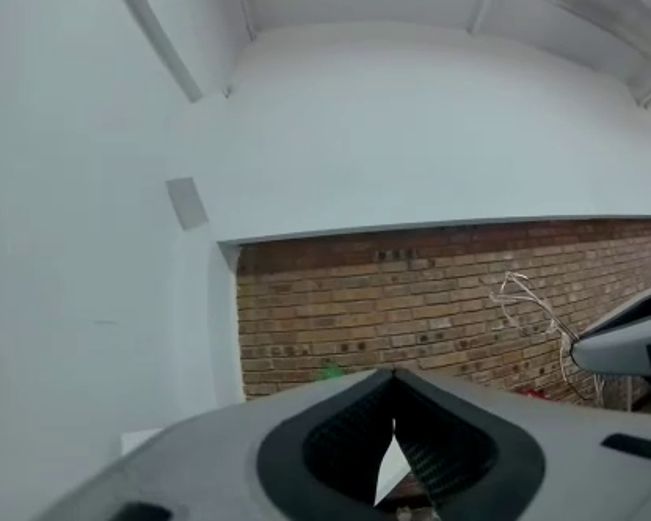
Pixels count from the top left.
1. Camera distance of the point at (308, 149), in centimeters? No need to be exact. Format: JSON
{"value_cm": 112}
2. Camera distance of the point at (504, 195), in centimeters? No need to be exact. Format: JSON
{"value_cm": 92}
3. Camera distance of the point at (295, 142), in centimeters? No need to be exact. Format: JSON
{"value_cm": 114}
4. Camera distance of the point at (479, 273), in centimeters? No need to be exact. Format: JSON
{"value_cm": 101}
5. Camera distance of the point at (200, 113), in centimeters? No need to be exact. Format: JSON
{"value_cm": 105}
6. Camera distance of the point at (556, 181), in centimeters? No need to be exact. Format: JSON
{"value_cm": 88}
